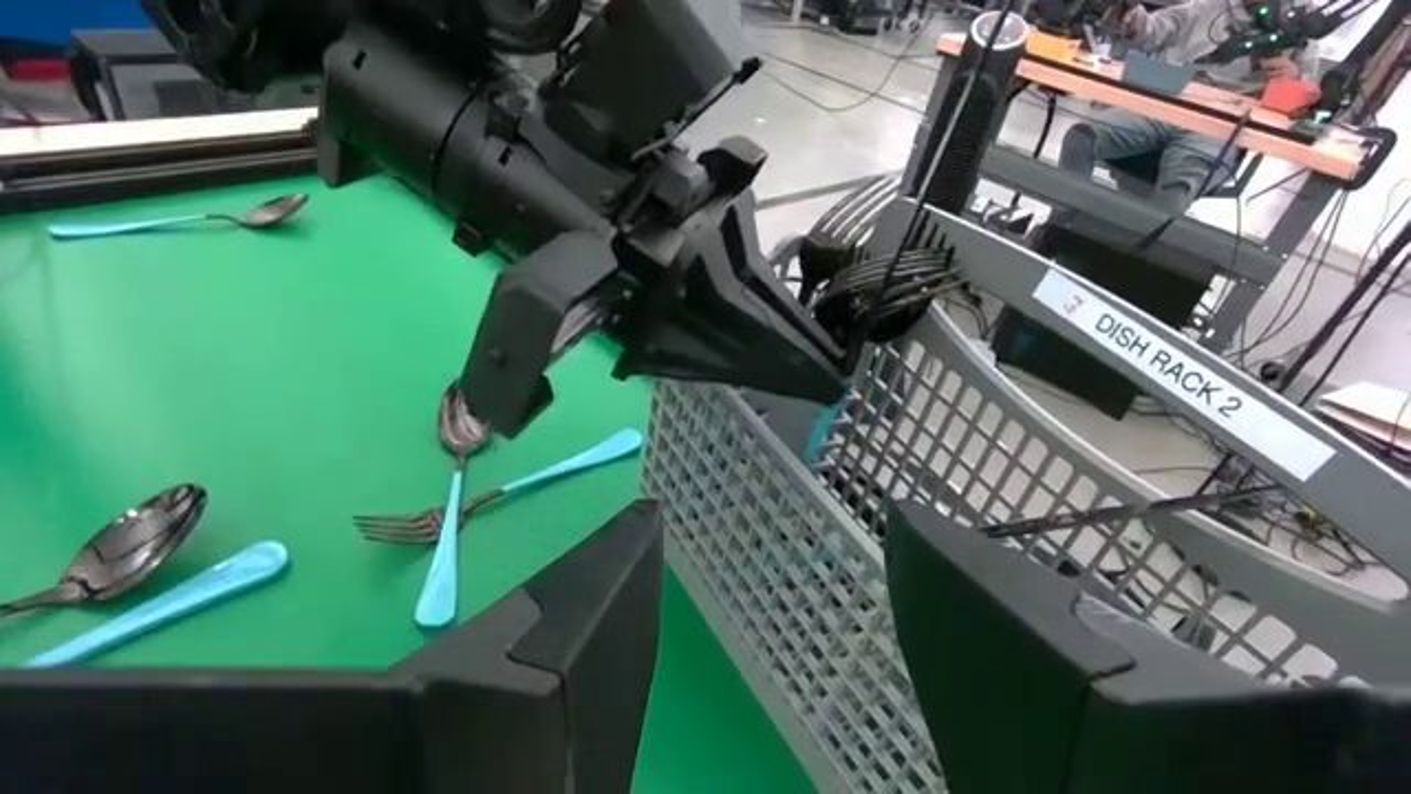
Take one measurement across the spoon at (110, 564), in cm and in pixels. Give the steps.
Physical size ≈ 2.8 cm
Endpoints: (91, 539), (129, 588)
Size in the image = √((129 - 91)² + (588 - 539)²) = 62 px
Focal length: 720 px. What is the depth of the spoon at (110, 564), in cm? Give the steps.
Depth = focal length × physical size / size in the image = 720 × 2.8 / 62 = 32.5 cm
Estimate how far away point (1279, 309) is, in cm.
269.1
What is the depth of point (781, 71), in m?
4.960
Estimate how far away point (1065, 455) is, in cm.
26.3
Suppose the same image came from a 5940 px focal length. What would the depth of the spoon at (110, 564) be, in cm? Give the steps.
Depth = focal length × physical size / size in the image = 5940 × 2.8 / 62 = 268.3 cm
